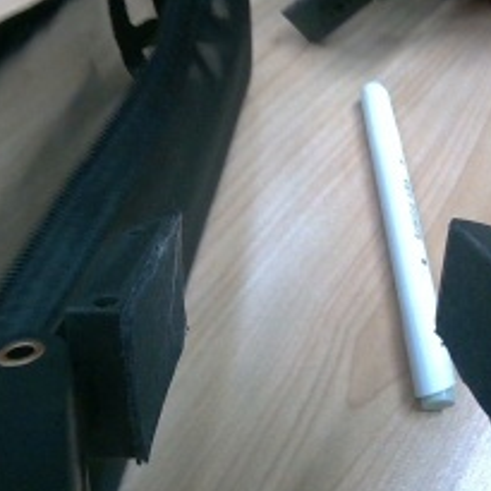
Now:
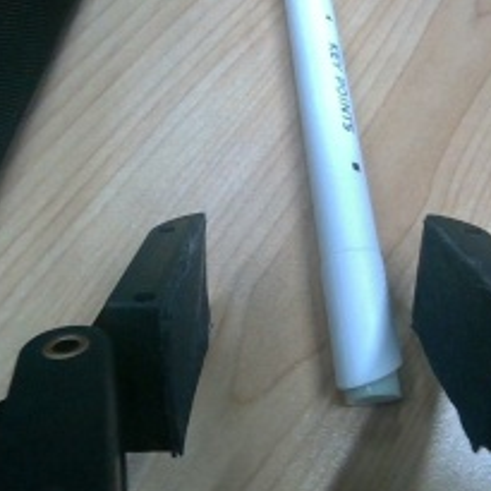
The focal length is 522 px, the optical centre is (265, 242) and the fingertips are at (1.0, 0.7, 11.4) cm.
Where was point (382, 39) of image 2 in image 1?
[435, 172]
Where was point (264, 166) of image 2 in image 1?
[360, 257]
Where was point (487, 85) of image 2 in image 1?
out of view
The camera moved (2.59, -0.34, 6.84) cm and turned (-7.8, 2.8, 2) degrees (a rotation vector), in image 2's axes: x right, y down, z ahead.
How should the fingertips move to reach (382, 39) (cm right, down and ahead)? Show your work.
In image 1: (435, 172)
Lens distortion: small
Without the rotation = (435, 172) rotated by (7.8, -2.8, -2) degrees = (408, 94)
Parallax in y = 94 - 39 = 55 px
Pixels from centre = 94 - 242 = -148 px
Depth = (focal length * move down - pixels from centre * move ahead) / parallax = (522 * (-0.34) - (-148) * 6.84) / 55 = (-177.48 - (-1012.32)) / 55 = 834.84 / 55 = 15.2 cm
Right of the camera = (x - centre x) * depth / focal length = (382 - 265) * 15.2 / 522 = 3.4 cm
Down from the camera = (y - centre y) * depth / focal length = (39 - 242) * 15.2 / 522 = -5.9 cm
Offset = (right, down, depth) - fingertips = (3.4, -5.9, 15.2) - (1.0, 0.7, 11.4) = (2.4, -6.6, 3.8) cm
If I closed now, would that point be between the fingertips? no
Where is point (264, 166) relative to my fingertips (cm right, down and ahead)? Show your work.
In image 1: (360, 257)
Lens distortion: small
Without the rotation = (360, 257) rotated by (7.8, -2.8, -2) degrees = (334, 183)
Parallax in x = 334 - 264 = 70 px
Pixels from centre = 334 - 265 = 69 px
Depth = (focal length * move right - pixels from centre * move ahead) / parallax = (522 * 2.59 - 69 * 6.84) / 70 = (1351.98 - 471.96) / 70 = 880.02 / 70 = 12.6 cm
Right of the camera = (x - centre x) * depth / focal length = (264 - 265) * 12.6 / 522 = 0.0 cm
Down from the camera = (y - centre y) * depth / focal length = (166 - 242) * 12.6 / 522 = -1.8 cm
Offset = (right, down, depth) - fingertips = (0.0, -1.8, 12.6) - (1.0, 0.7, 11.4) = (-1.0, -2.5, 1.2) cm
If I closed now, would that point be between the fingertips? no
